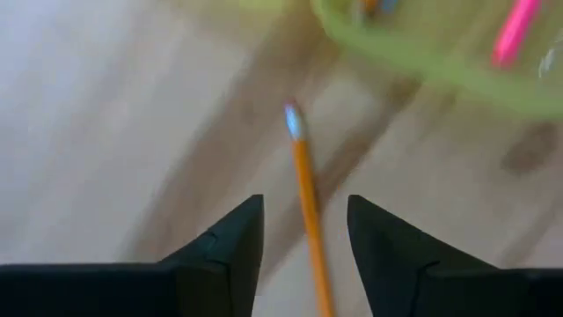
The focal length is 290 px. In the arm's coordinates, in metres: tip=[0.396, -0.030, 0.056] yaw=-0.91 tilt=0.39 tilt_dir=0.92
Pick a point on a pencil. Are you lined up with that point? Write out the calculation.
Pencil: at (302, 158)
Where the gripper would land: (311, 197)
Error right in the image ≈ -0.006 m
Error up in the image ≈ 0.022 m
Image right, in the arm's axes = (cos(yaw), sin(yaw)) = (cos(-0.91), sin(-0.91)) = (0.614, -0.790)
Image up, in the arm's axes = (-sin(yaw), cos(yaw)) = (0.790, 0.614)
Move = error right × image right + error up × image up = -0.006 × (0.614, -0.790) + 0.022 × (0.790, 0.614) = (0.014, 0.018) m
Goal = tip + move = (0.396, -0.030) + (0.014, 0.018) = (0.410, -0.012) m
Distance to move = √(0.014² + 0.018²) = 0.023 m
Lined up (within 0.02 m)? 0.023 ≥ 0.02, so no
